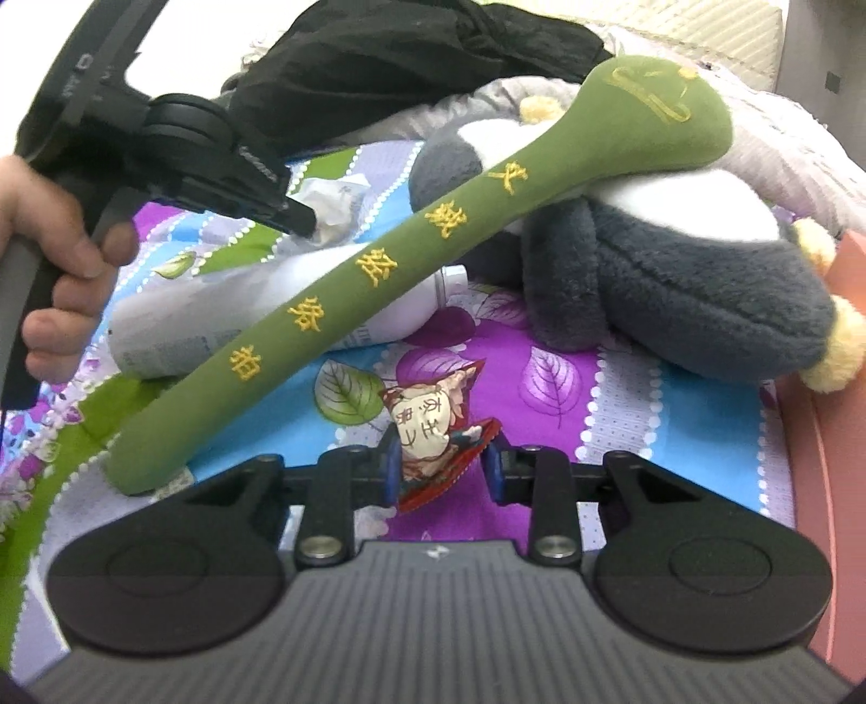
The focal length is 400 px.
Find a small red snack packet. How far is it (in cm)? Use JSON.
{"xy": [440, 441], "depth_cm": 14.0}
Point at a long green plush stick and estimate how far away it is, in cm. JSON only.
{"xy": [642, 113], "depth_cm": 17.6}
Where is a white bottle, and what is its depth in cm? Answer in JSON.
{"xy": [163, 331], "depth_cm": 20.1}
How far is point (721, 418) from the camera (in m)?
0.193
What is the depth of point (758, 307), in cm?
13.8
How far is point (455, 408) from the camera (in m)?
0.150
